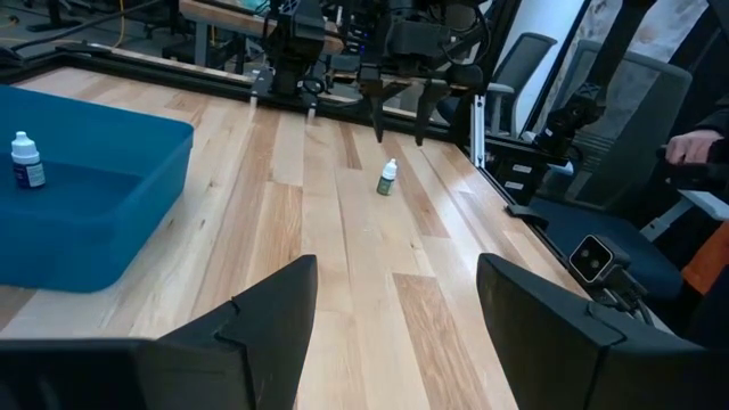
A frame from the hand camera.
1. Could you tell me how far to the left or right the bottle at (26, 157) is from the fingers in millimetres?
Left by 302 mm
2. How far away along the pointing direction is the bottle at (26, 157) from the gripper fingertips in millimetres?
211 mm
